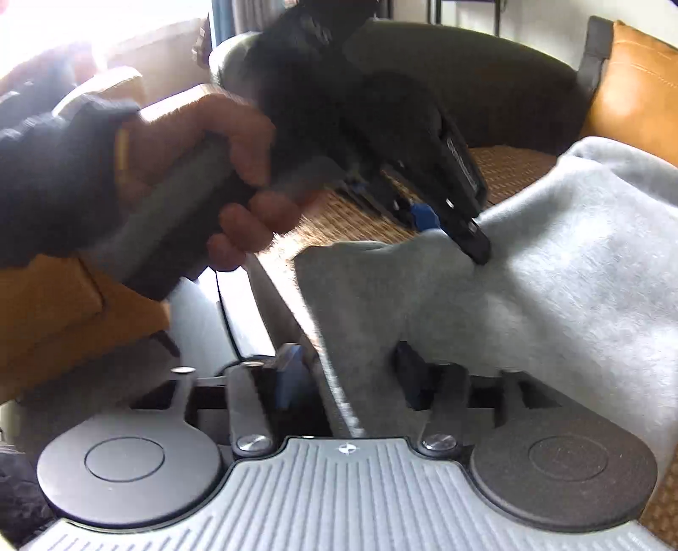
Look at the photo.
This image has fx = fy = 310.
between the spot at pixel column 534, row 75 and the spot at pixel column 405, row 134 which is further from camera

the spot at pixel column 534, row 75

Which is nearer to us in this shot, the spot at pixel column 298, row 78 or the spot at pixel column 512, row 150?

the spot at pixel column 298, row 78

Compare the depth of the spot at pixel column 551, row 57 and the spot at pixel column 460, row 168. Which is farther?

the spot at pixel column 551, row 57

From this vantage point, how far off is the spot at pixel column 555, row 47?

61.7 cm

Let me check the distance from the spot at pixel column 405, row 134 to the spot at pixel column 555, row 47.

100.8 cm

